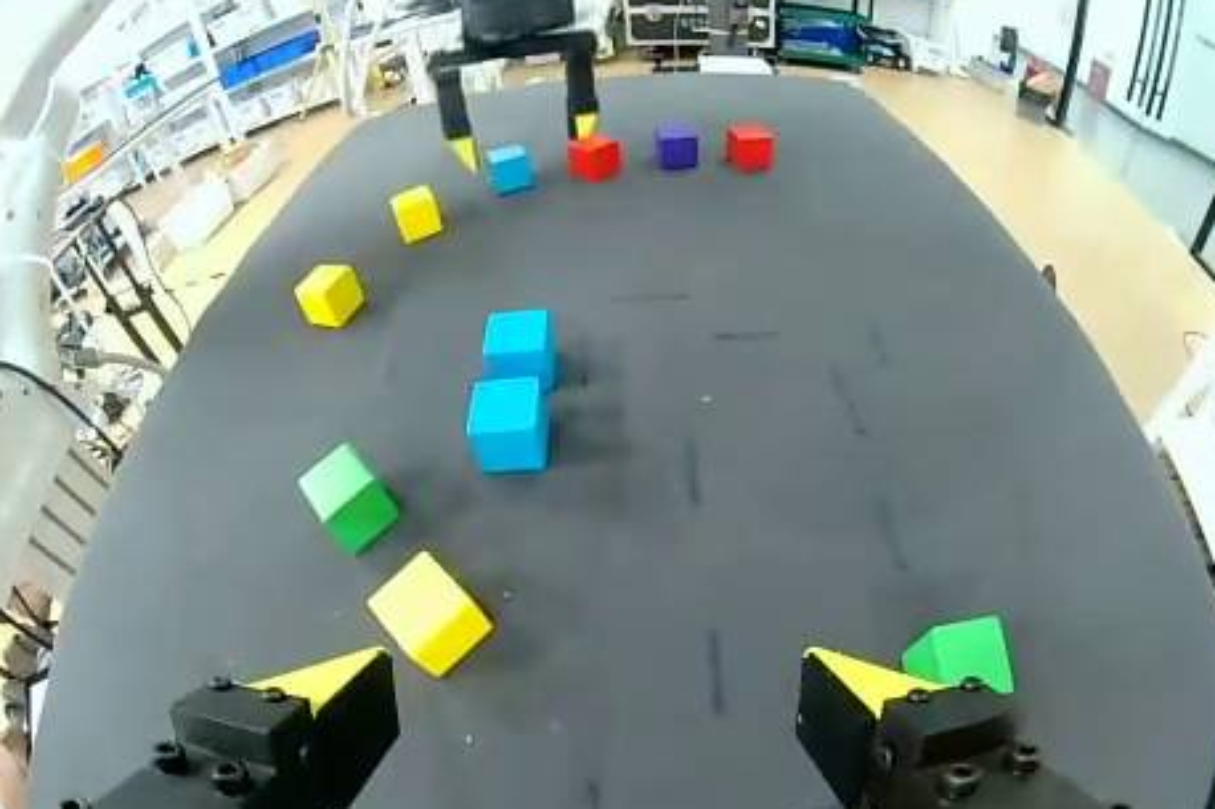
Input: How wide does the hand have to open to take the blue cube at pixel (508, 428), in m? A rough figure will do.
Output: Around 0.03 m.
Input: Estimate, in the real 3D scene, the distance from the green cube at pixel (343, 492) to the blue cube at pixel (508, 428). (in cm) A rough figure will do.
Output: Around 8 cm.
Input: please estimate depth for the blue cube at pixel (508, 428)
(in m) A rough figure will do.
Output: Around 0.23 m.
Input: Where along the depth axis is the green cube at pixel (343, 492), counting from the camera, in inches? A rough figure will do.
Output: Around 8 in.
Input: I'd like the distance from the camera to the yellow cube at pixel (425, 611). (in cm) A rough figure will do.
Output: Around 18 cm.
